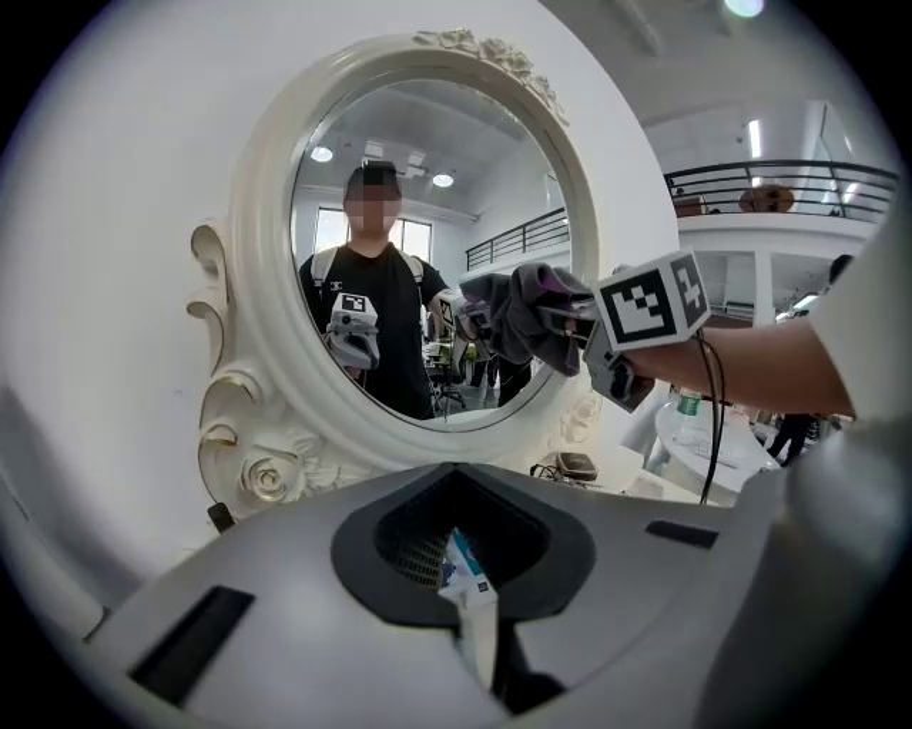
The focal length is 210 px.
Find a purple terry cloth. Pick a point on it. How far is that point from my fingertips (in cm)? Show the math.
Where the fingertips would meet: at (469, 460), depth ≈ 11.0 cm
Purple terry cloth: at (520, 338), depth ≈ 28.2 cm
Forward = object depth - fingertip depth = 28.2 - 11.0 = 17.2 cm
Right of the fingertips ≈ 8.1 cm
Down from the fingertips ≈ -8.6 cm
Distance = √(forward² + right² + down²) = √(17.2² + 8.1² + (-8.6)²) = 20.9 cm
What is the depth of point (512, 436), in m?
0.291
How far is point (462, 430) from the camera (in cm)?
28.1
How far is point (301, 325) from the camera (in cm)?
15.3
